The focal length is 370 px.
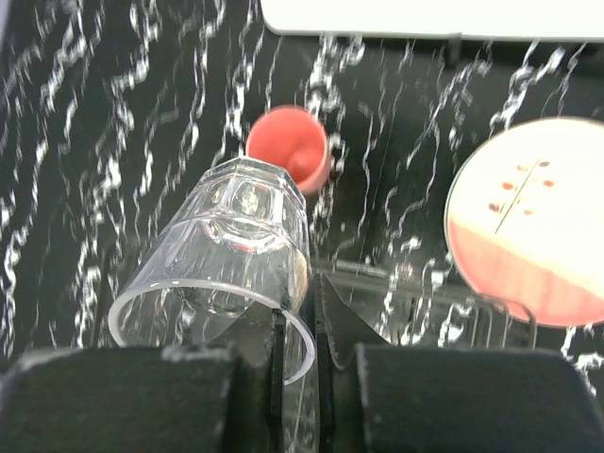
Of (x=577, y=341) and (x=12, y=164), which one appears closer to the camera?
(x=577, y=341)

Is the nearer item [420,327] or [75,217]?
[420,327]

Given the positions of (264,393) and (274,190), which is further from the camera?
(274,190)

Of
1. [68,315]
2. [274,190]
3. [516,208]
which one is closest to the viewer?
[274,190]

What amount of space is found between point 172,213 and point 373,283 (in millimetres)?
272

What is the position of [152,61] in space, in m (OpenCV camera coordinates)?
(-0.207, -0.228, 0.495)

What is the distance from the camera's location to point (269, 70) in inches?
18.17

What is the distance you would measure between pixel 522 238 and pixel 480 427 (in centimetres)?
41.3

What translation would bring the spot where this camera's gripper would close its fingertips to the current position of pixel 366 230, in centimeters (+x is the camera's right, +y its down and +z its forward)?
(7.3, -1.9, 28.3)

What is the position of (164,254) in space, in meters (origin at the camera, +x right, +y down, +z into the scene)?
(-0.043, 0.007, 0.112)

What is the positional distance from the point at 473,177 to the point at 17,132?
2.049ft

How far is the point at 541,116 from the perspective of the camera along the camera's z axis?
39.8 centimetres

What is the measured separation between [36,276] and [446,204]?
1.836 feet

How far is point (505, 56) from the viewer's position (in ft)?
1.336

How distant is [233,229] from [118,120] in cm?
47.5

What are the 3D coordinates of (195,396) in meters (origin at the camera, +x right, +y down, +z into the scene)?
(-0.011, 0.017, 0.038)

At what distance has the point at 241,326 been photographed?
0.293 ft

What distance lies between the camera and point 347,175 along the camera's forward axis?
1.439ft

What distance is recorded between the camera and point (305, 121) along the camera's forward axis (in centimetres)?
34.9

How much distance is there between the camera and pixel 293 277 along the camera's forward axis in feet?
0.376

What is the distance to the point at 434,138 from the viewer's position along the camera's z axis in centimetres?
42.0

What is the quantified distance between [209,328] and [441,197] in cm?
34.7

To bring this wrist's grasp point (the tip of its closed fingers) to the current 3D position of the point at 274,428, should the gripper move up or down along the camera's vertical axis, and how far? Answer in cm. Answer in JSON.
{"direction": "down", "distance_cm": 2.3}

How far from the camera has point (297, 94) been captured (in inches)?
17.85

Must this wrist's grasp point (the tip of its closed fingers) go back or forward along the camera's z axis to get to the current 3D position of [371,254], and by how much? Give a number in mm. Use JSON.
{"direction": "forward", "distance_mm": 281}

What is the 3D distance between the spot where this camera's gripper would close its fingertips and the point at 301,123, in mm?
241

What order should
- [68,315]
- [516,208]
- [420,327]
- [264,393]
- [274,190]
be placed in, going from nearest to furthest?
[264,393]
[274,190]
[516,208]
[420,327]
[68,315]
